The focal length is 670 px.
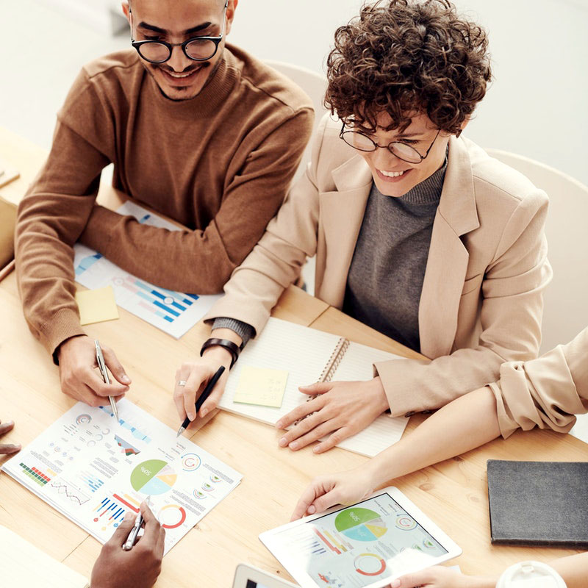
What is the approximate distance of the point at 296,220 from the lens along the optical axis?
5.26ft

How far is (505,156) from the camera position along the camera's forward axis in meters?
1.69

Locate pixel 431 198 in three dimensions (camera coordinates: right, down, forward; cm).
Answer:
(29, -20, 142)

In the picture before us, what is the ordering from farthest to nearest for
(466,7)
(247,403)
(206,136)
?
(466,7) → (206,136) → (247,403)

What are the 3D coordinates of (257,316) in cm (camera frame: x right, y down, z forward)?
(-8, 5, 150)

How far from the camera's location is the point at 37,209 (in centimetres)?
163

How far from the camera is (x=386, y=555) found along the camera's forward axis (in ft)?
3.76

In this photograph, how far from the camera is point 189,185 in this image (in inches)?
69.8

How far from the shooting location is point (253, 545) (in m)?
1.17

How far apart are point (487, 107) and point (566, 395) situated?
1.50 m

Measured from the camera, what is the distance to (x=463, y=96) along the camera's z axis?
120 centimetres

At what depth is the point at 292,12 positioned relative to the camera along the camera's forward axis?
2.91m

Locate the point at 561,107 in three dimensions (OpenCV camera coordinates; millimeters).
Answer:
(923, -643, 2312)

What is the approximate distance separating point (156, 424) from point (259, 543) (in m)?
0.33

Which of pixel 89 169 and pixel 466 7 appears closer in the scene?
pixel 89 169

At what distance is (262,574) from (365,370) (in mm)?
584

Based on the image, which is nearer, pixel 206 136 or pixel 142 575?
pixel 142 575

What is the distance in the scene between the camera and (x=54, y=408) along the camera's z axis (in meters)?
1.37

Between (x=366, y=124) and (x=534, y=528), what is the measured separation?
0.78 m

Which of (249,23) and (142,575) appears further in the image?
(249,23)

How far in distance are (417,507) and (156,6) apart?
3.65ft

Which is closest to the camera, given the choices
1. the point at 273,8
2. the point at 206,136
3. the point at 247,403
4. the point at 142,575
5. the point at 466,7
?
the point at 142,575

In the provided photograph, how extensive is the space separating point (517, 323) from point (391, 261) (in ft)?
1.07
